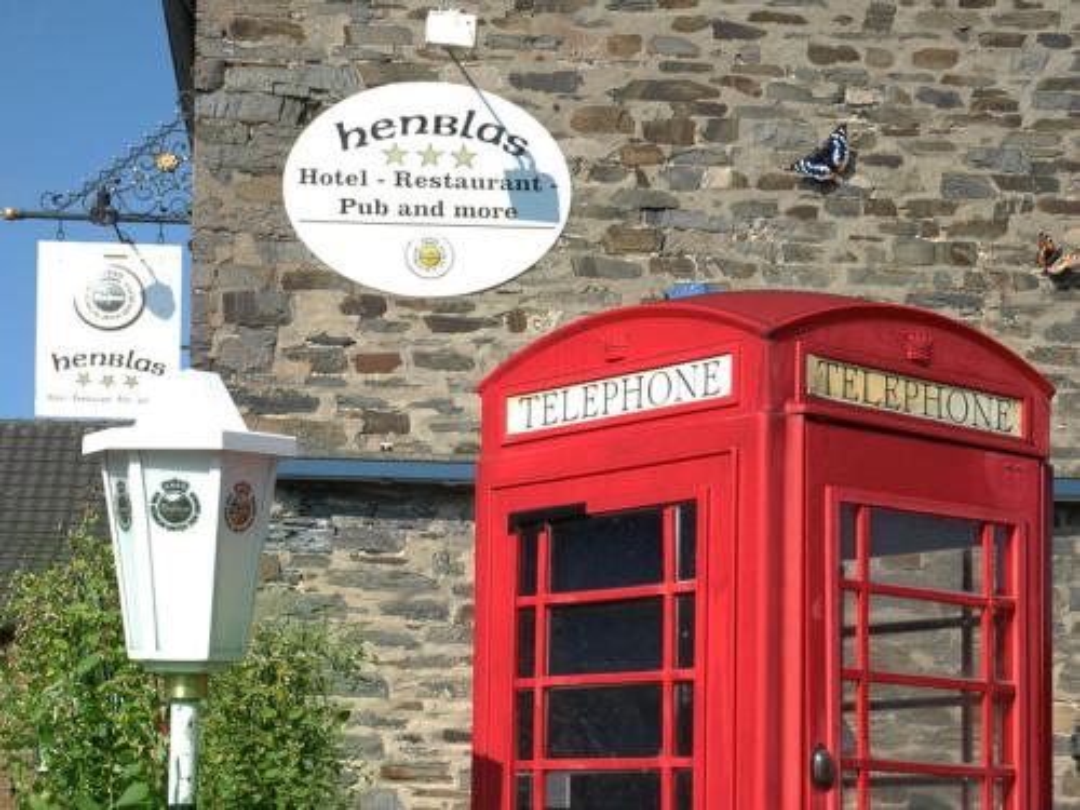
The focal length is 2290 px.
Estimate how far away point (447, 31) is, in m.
10.836
